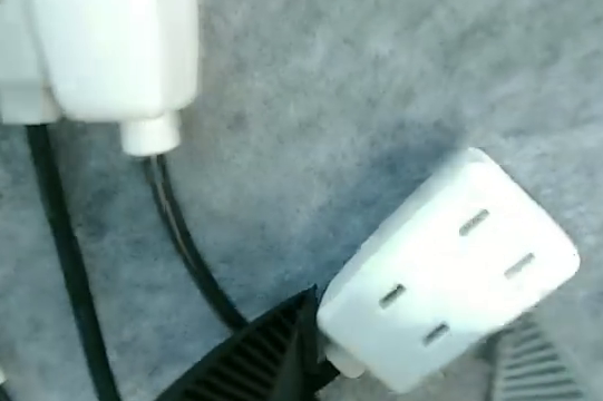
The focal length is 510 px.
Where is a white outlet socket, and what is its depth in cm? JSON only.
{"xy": [449, 270], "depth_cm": 9.6}
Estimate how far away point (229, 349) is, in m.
0.103
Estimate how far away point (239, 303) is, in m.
0.120
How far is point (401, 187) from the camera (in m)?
0.105
